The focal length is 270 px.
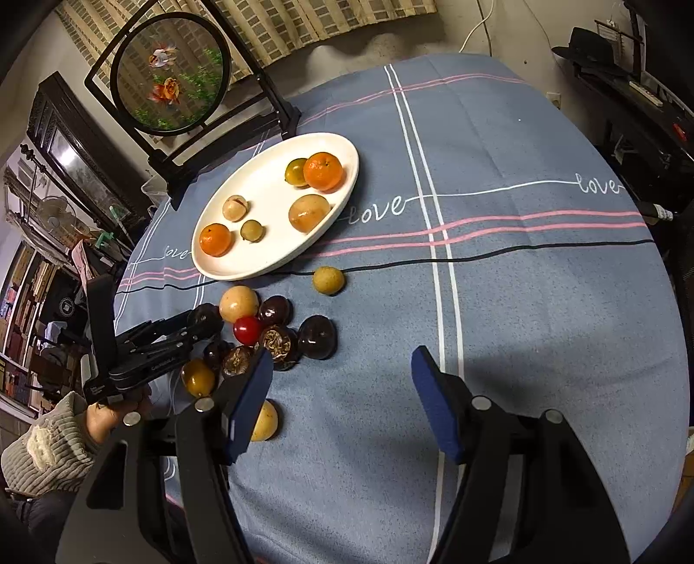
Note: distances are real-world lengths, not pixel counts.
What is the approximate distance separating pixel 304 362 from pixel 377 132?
313mm

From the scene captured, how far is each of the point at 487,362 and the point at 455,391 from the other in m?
0.096

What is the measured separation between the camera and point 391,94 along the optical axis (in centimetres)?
36.9

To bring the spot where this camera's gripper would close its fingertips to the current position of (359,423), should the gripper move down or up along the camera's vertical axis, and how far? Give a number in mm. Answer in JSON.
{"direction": "down", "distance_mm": 66}

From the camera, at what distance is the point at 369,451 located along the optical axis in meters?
0.162

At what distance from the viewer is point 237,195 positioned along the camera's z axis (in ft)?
1.171

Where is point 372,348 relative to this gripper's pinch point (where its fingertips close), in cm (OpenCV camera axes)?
(2.1, 1.4, 7.2)

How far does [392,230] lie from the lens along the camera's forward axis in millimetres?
248

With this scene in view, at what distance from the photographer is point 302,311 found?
0.249m

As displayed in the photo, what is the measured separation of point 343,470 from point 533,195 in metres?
0.282

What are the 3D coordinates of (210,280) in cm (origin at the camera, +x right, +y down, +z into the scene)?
(-18.4, -0.4, 33.5)

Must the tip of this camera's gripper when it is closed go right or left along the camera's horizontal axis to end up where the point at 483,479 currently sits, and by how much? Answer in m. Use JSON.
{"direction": "right", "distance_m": 0.033}

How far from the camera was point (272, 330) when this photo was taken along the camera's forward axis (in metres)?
0.226

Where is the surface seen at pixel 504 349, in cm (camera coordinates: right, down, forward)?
(11.1, 4.6, 15.6)

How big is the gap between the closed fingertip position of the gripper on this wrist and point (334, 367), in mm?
84

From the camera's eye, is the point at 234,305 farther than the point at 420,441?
Yes

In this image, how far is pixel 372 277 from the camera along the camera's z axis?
9.18 inches

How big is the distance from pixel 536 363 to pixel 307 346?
172 mm

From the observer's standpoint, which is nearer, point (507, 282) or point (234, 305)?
point (507, 282)

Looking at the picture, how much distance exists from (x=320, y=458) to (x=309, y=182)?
28.2 cm

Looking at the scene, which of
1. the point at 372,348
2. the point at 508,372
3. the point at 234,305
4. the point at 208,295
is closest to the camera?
the point at 508,372

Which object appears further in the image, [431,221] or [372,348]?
[431,221]

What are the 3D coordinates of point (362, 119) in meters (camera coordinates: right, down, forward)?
(0.030, -0.259, 0.364)

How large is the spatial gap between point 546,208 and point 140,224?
77.88 inches

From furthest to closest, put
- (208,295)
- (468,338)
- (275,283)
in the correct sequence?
(208,295) > (275,283) > (468,338)

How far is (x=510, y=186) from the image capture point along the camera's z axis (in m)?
0.206

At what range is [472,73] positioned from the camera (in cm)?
32.0
